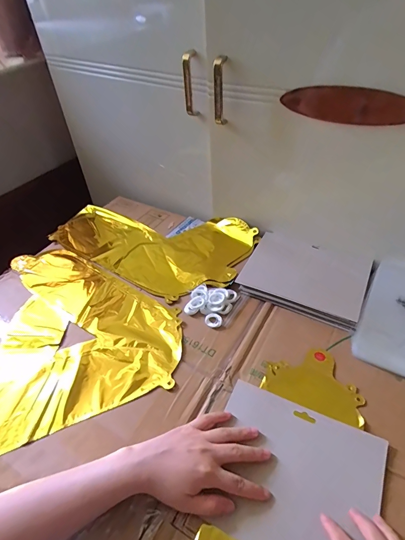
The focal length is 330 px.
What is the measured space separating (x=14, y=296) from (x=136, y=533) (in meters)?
0.44

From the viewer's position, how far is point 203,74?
1.849ft

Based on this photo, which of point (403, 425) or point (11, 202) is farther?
point (11, 202)

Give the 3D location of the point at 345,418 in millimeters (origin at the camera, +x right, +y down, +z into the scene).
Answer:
(183, 189, 423)

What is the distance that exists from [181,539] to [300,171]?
1.952ft

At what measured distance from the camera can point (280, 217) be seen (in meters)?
0.68

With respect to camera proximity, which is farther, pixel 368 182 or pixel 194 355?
pixel 368 182

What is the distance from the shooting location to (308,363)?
0.48 m

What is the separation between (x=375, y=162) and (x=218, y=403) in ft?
1.69

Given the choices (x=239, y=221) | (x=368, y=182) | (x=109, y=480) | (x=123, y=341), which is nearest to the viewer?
(x=109, y=480)

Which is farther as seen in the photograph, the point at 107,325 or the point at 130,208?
the point at 130,208

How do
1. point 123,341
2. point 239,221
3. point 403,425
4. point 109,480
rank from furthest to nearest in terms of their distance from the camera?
point 239,221 → point 123,341 → point 403,425 → point 109,480

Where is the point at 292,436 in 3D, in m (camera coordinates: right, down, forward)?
(0.111, 0.205, 0.410)

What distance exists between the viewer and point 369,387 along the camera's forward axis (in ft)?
1.50

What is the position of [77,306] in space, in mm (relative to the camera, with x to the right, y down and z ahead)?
(-215, 63, 571)

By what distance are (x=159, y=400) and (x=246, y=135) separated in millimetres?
478

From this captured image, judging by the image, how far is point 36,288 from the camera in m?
0.61

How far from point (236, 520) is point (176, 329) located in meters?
0.26

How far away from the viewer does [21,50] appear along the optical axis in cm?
94.3

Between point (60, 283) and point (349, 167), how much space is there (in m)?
0.58

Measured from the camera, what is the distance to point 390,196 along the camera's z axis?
24.61 inches

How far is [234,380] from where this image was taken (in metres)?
0.47

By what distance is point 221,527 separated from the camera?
1.165 feet
